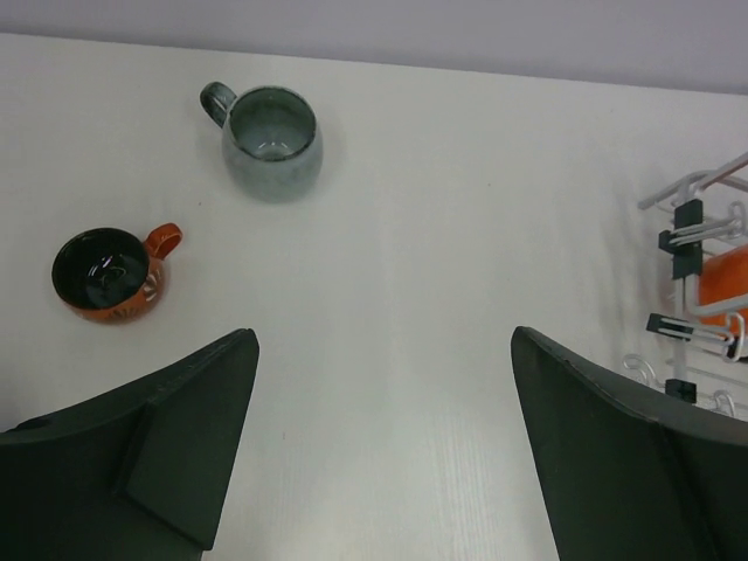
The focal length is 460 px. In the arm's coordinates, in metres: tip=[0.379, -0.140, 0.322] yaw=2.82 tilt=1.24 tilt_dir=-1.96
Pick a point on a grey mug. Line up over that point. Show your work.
Grey mug: at (271, 145)
Where the gripper would land: (319, 413)
Error right in the picture ≈ -0.066 m
Error up in the picture ≈ 0.265 m
Picture right, in the arm's axes = (cos(yaw), sin(yaw)) = (cos(2.82), sin(2.82)) = (-0.949, 0.316)
Picture up, in the arm's axes = (-sin(yaw), cos(yaw)) = (-0.316, -0.949)
Move = error right × picture right + error up × picture up = -0.066 × (-0.949, 0.316) + 0.265 × (-0.316, -0.949) = (-0.021, -0.272) m
Goal = tip + move = (0.379, -0.140) + (-0.021, -0.272) = (0.358, -0.412) m
Length of the move = √((-0.021)² + (-0.272)²) = 0.273 m
Lined up to begin with (within 0.02 m)? 0.273 ≥ 0.02, so no
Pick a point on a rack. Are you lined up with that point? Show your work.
Rack: at (694, 230)
Where the gripper would land: (319, 413)
Error right in the picture ≈ 0.362 m
Error up in the picture ≈ 0.178 m
Picture right, in the arm's axes = (cos(yaw), sin(yaw)) = (cos(2.82), sin(2.82)) = (-0.949, 0.316)
Picture up, in the arm's axes = (-sin(yaw), cos(yaw)) = (-0.316, -0.949)
Move = error right × picture right + error up × picture up = 0.362 × (-0.949, 0.316) + 0.178 × (-0.316, -0.949) = (-0.400, -0.055) m
Goal = tip + move = (0.379, -0.140) + (-0.400, -0.055) = (-0.021, -0.195) m
Length of the move = √((-0.400)² + (-0.055)²) = 0.404 m
Lined up (within 0.02 m)? 0.404 ≥ 0.02, so no
